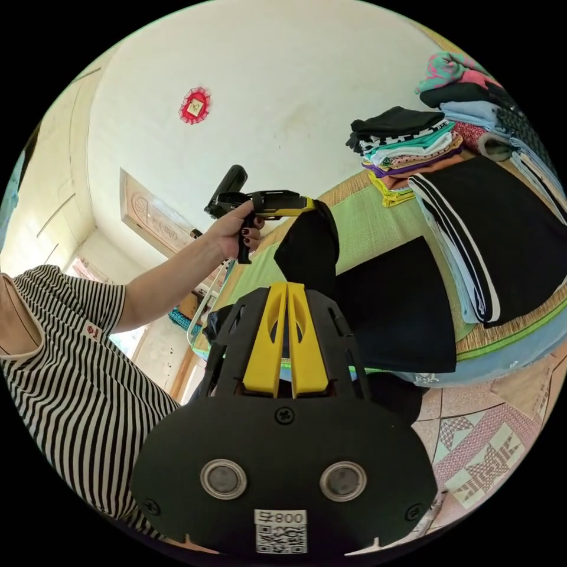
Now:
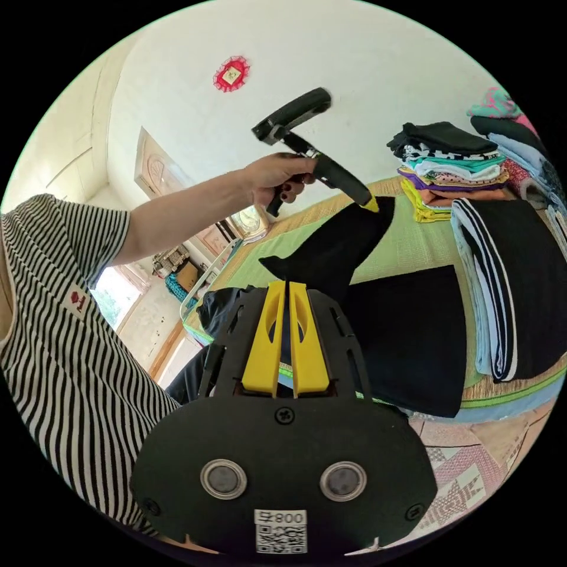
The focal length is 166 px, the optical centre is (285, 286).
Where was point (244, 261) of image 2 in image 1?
[239, 278]
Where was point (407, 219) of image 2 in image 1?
[378, 207]
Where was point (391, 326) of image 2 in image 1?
[375, 302]
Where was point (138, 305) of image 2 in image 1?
[145, 340]
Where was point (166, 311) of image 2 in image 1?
[173, 342]
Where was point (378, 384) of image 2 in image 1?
[372, 354]
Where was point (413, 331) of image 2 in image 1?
[396, 301]
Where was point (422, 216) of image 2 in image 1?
[390, 200]
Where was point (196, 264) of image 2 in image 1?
[195, 291]
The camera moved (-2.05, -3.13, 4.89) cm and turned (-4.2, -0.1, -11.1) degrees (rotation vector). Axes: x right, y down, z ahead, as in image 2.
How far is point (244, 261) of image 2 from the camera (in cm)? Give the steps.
Match in image 1: (239, 278)
Lens distortion: small
Corrected for the turn = (239, 278) rotated by (4.2, 0.1, 11.1) degrees = (243, 257)
Disparity in y = 257 - 261 = -4 px, too small to triangulate
Estimated depth ≈ 107.3 cm
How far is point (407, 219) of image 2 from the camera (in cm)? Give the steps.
Match in image 1: (378, 207)
Lens distortion: too large to triangulate
Estimated depth ≈ 45.2 cm
